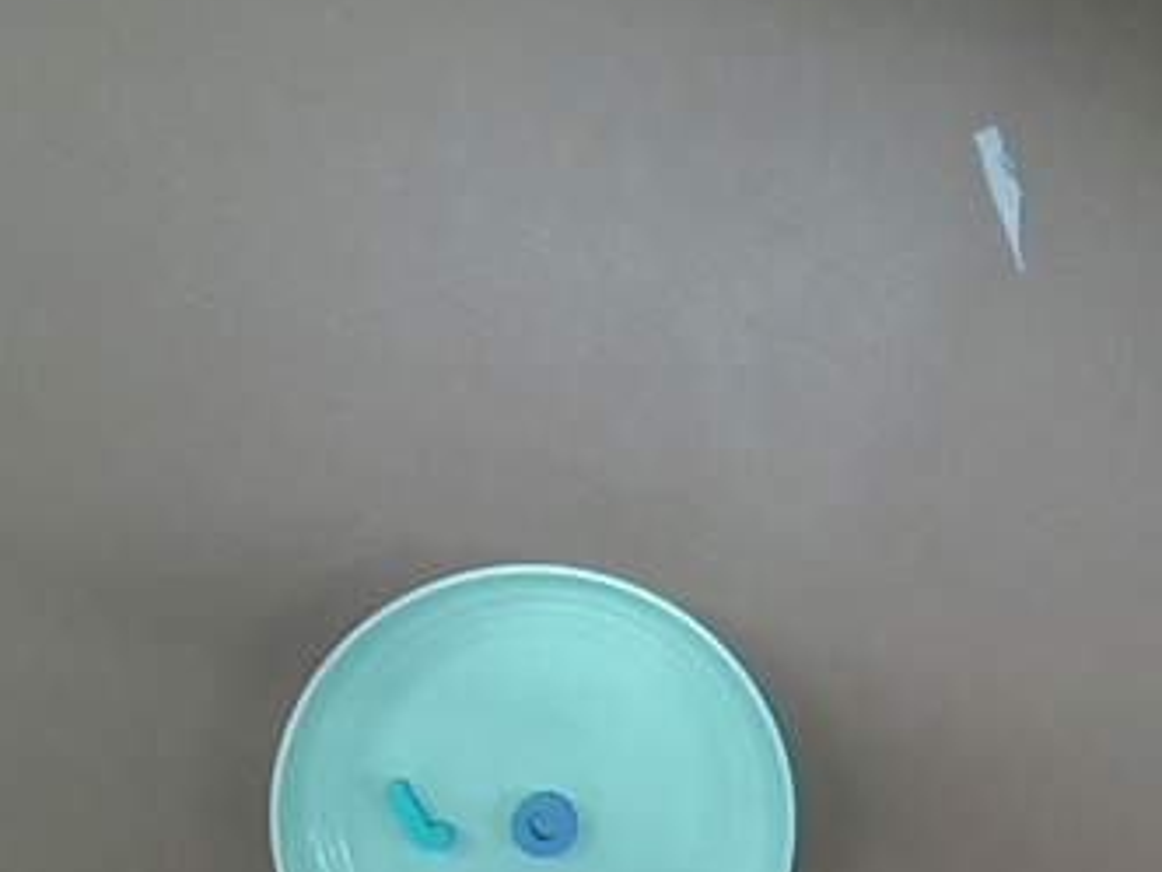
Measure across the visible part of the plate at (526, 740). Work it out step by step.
Physical size ≈ 19.7 cm
Edge pixels: (274, 817), (792, 817)
Size in pixels = 792 − 274 = 518 px
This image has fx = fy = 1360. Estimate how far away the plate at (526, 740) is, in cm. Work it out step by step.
Distance from the camera = focal length × physical size / size in pixels = 1360 × 19.7 / 518 = 51.7 cm
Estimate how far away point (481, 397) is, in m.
0.52
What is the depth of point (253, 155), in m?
0.50
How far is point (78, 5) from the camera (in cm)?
49.3
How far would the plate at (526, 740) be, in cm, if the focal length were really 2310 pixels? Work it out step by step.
Distance from the camera = focal length × physical size / size in pixels = 2310 × 19.7 / 518 = 87.9 cm
